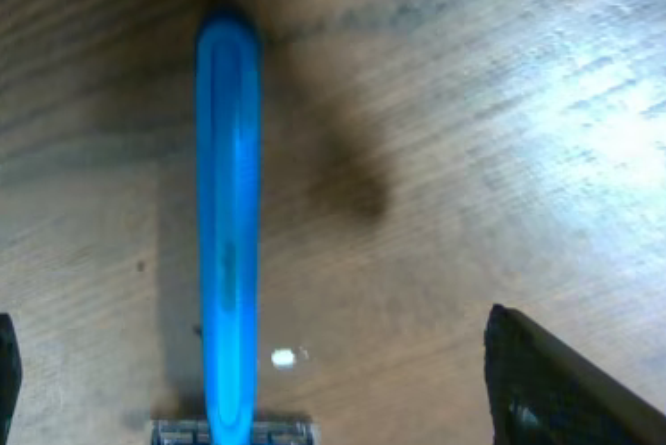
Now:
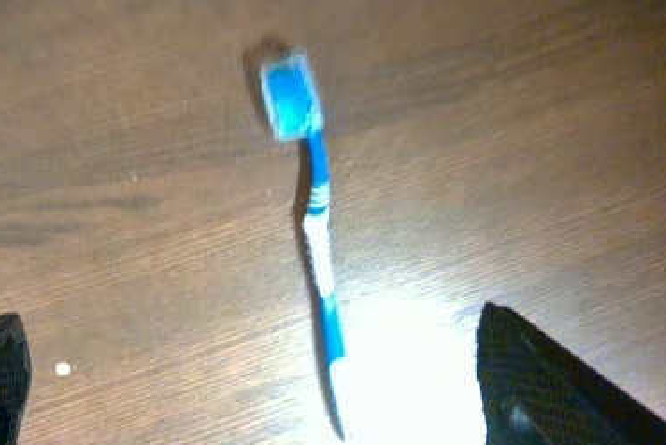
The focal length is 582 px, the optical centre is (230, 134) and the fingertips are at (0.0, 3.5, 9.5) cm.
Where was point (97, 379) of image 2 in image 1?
[351, 364]
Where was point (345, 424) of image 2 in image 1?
out of view
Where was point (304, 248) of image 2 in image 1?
out of view
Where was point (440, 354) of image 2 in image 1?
out of view
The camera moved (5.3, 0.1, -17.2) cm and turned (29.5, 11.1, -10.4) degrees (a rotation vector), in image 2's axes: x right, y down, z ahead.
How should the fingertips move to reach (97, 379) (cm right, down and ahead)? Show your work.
Match in image 1: (351, 364)
Lens distortion: small
Without the rotation = (351, 364) rotated by (-29.5, -11.1, 10.4) degrees = (165, 862)
Disparity in y = 862 − 379 = 483 px
Pixels from centre = 862 − 134 = 728 px
Depth = (focal length × move down − pixels from centre × move ahead) ÷ disparity = (582 × 0.1 − 728 × (-17.2)) ÷ 483 = (58.2 − (-12521.6)) ÷ 483 = 12579.8 ÷ 483 = 26.0 cm
Right of the camera = (x − centre x) × depth ÷ focal length = (97 − 230) × 26.0 ÷ 582 = -5.9 cm
Down from the camera = (y − centre y) × depth ÷ focal length = (379 − 134) × 26.0 ÷ 582 = 10.9 cm
From the fingertips = (right, down, depth) − fingertips = (-5.9, 10.9, 26.0) − (0.0, 3.5, 9.5) = (-5.9, 7.4, 16.5) cm
Between the fingers? no
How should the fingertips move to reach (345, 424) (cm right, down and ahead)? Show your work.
Match in image 1: out of view, so can't triangulate
Depth by eye ≈ 27.2 cm
Right of the camera = (x − centre x) × depth ÷ focal length = (345 − 230) × 27.2 ÷ 582 = 5.4 cm
Down from the camera = (y − centre y) × depth ÷ focal length = (424 − 134) × 27.2 ÷ 582 = 13.6 cm
From the fingertips = (right, down, depth) − fingertips = (5.4, 13.6, 27.2) − (0.0, 3.5, 9.5) = (5.4, 10.1, 17.7) cm
Between the fingers? no
